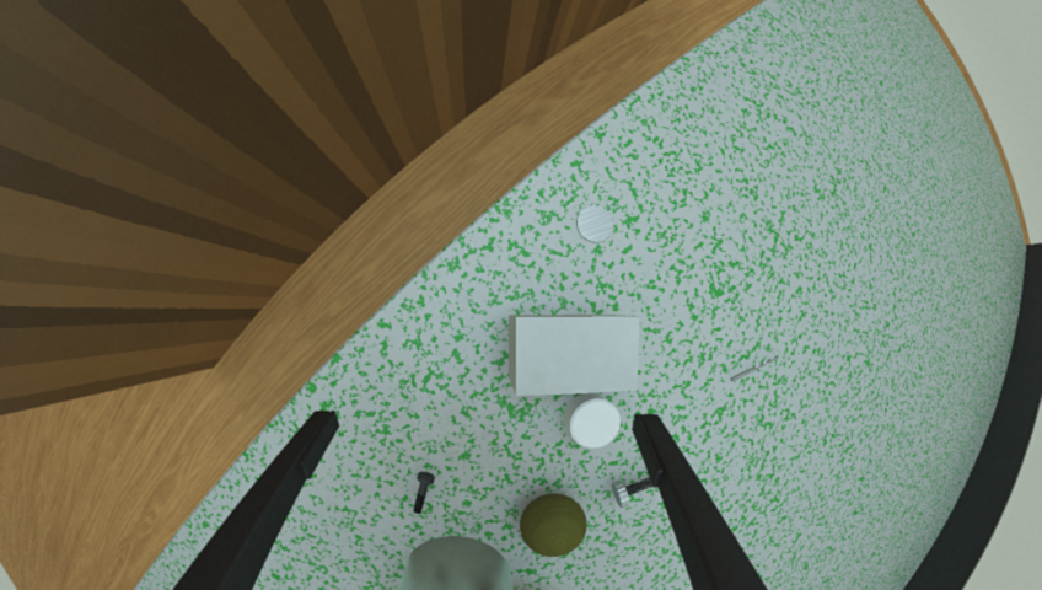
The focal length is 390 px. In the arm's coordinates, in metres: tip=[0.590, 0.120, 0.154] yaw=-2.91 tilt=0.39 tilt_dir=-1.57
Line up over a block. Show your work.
Block: at (573, 353)
Spot straight below the gripper: (479, 357)
Gap right in the picture ≈ 0.046 m
Gap up in the picture ≈ 0.008 m
Picture right, in the arm's axes = (cos(yaw), sin(yaw)) = (cos(-2.91), sin(-2.91)) = (-0.973, -0.230)
Picture up, in the arm's axes = (-sin(yaw), cos(yaw)) = (0.230, -0.973)
Move = gap right × picture right + gap up × picture up = 0.046 × (-0.973, -0.230) + 0.008 × (0.230, -0.973) = (-0.043, -0.018) m
New position = tip + move = (0.590, 0.120) + (-0.043, -0.018) = (0.547, 0.102) m
Length of the move = √((-0.043)² + (-0.018)²) = 0.047 m
Lined up to begin with (within 0.02 m)? 0.047 ≥ 0.02, so no
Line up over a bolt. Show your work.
Bolt: at (423, 489)
Spot straight below the gripper: (479, 357)
Gap right in the picture ≈ -0.039 m
Gap up in the picture ≈ -0.086 m
Picture right, in the arm's axes = (cos(yaw), sin(yaw)) = (cos(-2.91), sin(-2.91)) = (-0.973, -0.230)
Picture up, in the arm's axes = (-sin(yaw), cos(yaw)) = (0.230, -0.973)
Move = gap right × picture right + gap up × picture up = -0.039 × (-0.973, -0.230) + (-0.086) × (0.230, -0.973) = (0.018, 0.093) m
New position = tip + move = (0.590, 0.120) + (0.018, 0.093) = (0.608, 0.213) m
Length of the move = √(0.018² + 0.093²) = 0.095 m
Lined up to begin with (within 0.02 m)? 0.095 ≥ 0.02, so no
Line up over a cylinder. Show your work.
Cylinder: at (591, 420)
Spot straight below the gripper: (479, 357)
Gap right in the picture ≈ 0.065 m
Gap up in the picture ≈ -0.038 m
Picture right, in the arm's axes = (cos(yaw), sin(yaw)) = (cos(-2.91), sin(-2.91)) = (-0.973, -0.230)
Picture up, in the arm's axes = (-sin(yaw), cos(yaw)) = (0.230, -0.973)
Move = gap right × picture right + gap up × picture up = 0.065 × (-0.973, -0.230) + (-0.038) × (0.230, -0.973) = (-0.072, 0.022) m
New position = tip + move = (0.590, 0.120) + (-0.072, 0.022) = (0.518, 0.142) m
Length of the move = √((-0.072)² + 0.022²) = 0.075 m
Lined up to begin with (within 0.02 m)? 0.075 ≥ 0.02, so no
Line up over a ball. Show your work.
Ball: at (553, 525)
Spot straight below the gripper: (479, 357)
Gap right in the picture ≈ 0.040 m
Gap up in the picture ≈ -0.097 m
Picture right, in the arm's axes = (cos(yaw), sin(yaw)) = (cos(-2.91), sin(-2.91)) = (-0.973, -0.230)
Picture up, in the arm's axes = (-sin(yaw), cos(yaw)) = (0.230, -0.973)
Move = gap right × picture right + gap up × picture up = 0.040 × (-0.973, -0.230) + (-0.097) × (0.230, -0.973) = (-0.061, 0.085) m
New position = tip + move = (0.590, 0.120) + (-0.061, 0.085) = (0.529, 0.205) m
Length of the move = √((-0.061)² + 0.085²) = 0.105 m
Lined up to begin with (within 0.02 m)? 0.105 ≥ 0.02, so no
